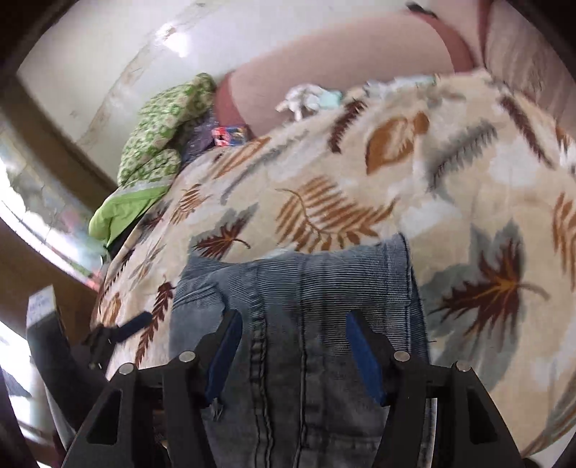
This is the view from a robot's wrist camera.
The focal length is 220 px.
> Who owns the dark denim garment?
The photo can't show who owns it, so I can't tell.
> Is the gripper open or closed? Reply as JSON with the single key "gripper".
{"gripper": "open"}
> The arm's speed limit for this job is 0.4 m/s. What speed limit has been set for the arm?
0.4 m/s
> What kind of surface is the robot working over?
It is working over a bed covered with a beige sheet in a leaf pattern.
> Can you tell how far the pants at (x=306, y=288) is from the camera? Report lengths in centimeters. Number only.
14.6
